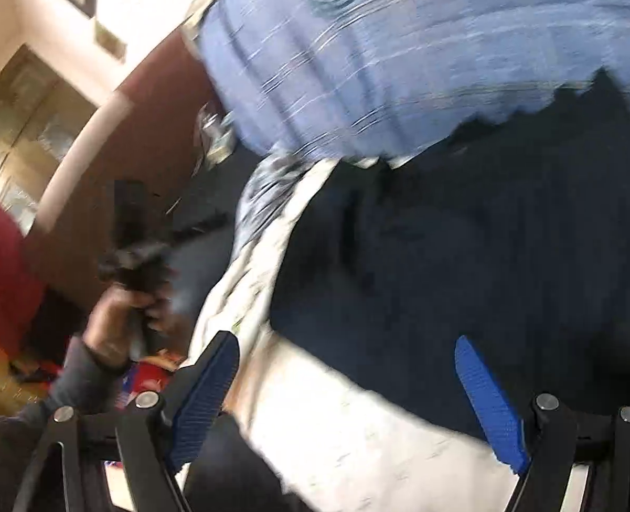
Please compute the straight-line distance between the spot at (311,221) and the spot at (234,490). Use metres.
0.385 metres
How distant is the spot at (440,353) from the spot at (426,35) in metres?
0.365 metres
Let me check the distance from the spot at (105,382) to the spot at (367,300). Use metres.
0.365 metres
